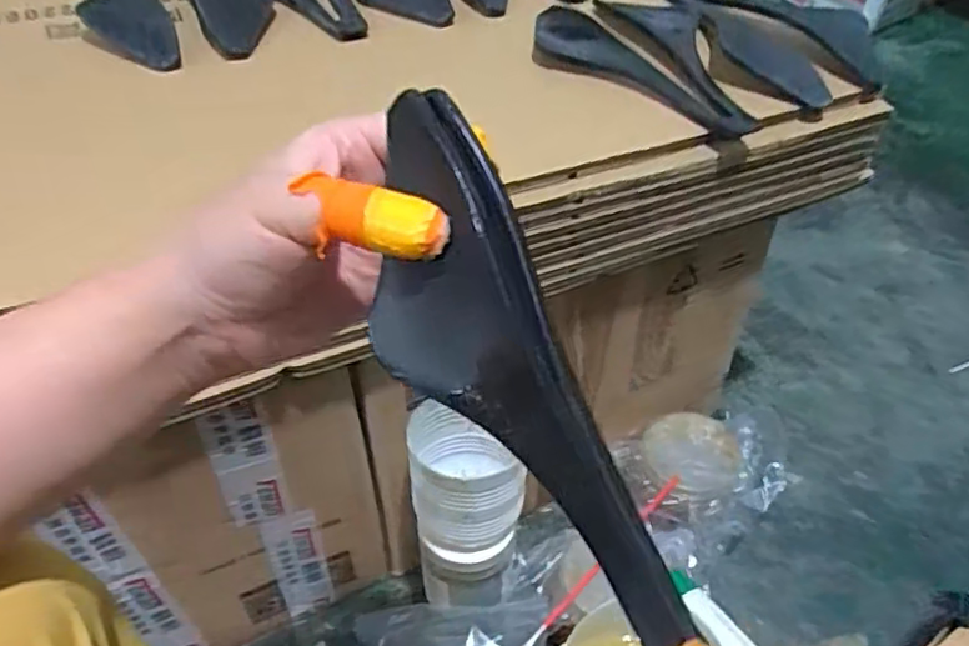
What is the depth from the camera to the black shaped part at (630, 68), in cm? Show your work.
Edges: (534, 25), (753, 123)
True size parallel to the image plane ≈ 19.4 cm
Size in pixels = √((753 - 534)² + (123 - 25)²) = 240 px
Focal length ≈ 770 px
Distance = focal length × true size / size in pixels = 770 × 19.4 / 240 = 62.2 cm
